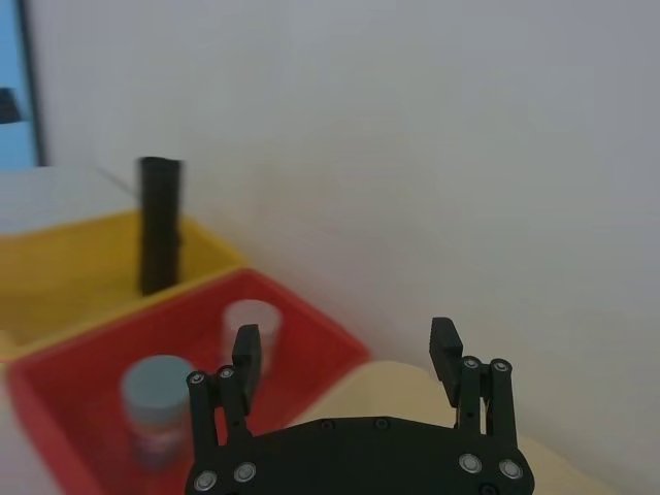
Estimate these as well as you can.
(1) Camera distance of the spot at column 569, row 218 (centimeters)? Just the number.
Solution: 30.9
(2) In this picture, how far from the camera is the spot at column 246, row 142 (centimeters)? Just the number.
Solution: 49.3
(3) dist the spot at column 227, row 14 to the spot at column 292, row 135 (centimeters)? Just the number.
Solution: 16.0
